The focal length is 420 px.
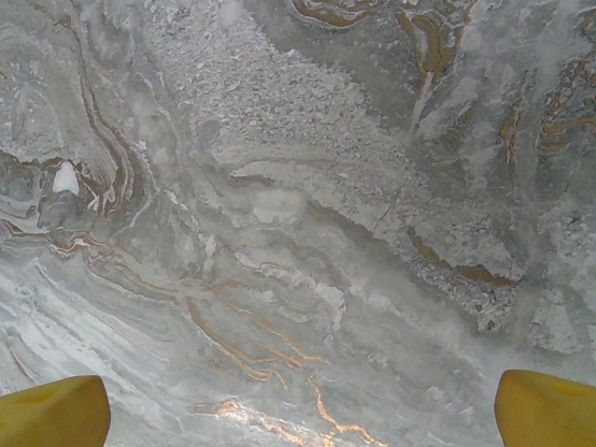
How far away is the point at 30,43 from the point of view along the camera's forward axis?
0.252 metres

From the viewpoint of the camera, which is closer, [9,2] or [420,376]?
[420,376]

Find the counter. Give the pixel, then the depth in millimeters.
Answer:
[329, 246], 165 millimeters

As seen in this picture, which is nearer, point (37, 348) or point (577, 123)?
point (577, 123)

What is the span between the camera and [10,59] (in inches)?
10.19

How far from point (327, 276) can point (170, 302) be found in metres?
0.080

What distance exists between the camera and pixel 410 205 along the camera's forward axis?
153 millimetres

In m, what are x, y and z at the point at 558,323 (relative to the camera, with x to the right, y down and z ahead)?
(0.083, 0.032, 0.131)

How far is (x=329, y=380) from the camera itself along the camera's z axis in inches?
6.33

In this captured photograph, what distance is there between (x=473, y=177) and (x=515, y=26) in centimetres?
5.2

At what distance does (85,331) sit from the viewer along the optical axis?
21.8 cm

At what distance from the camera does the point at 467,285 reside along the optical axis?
0.143 metres

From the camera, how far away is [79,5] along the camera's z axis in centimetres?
23.5

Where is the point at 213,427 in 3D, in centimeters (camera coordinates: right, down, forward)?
(-3.7, 9.0, 18.1)

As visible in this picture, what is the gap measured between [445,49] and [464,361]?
0.110m

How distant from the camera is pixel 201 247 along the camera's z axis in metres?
0.190

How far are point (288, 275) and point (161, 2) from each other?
150 millimetres
